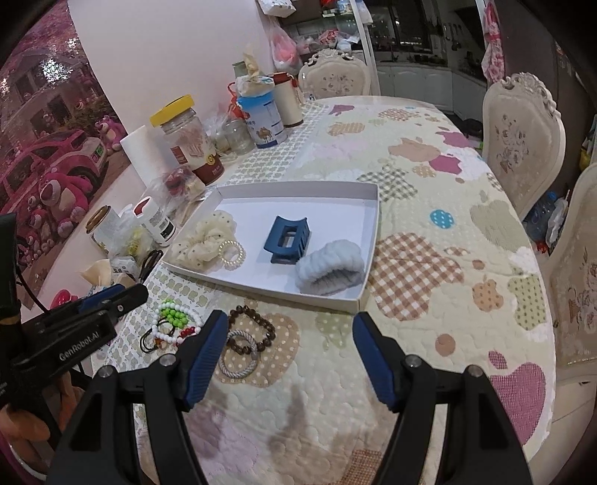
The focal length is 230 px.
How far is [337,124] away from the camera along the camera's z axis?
60.9 cm

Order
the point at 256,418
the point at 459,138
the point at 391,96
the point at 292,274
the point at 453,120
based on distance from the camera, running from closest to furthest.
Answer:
the point at 256,418 < the point at 292,274 < the point at 459,138 < the point at 453,120 < the point at 391,96

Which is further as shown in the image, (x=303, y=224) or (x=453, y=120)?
(x=453, y=120)

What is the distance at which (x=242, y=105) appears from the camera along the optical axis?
0.516 m

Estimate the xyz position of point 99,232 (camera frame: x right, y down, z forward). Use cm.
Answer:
(-40.1, -4.8, 36.1)

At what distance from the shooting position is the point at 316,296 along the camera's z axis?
240mm

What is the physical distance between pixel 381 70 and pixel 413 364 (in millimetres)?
3458

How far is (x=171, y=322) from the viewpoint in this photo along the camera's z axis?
30.4cm

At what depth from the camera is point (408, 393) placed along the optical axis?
0.062m

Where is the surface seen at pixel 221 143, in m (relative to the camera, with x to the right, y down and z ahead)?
(-0.212, -0.353, 0.640)

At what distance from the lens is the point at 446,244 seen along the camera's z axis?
26.3 centimetres

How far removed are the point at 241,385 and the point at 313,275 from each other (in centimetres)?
15.2

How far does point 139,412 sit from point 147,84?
0.794 m

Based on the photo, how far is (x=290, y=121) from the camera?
664 mm

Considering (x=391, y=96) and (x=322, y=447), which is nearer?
(x=322, y=447)

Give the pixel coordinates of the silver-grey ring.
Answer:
[239,358]

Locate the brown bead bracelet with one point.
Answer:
[258, 328]

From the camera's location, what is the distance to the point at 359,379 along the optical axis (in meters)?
0.200

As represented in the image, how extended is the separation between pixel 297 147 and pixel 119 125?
49.5cm
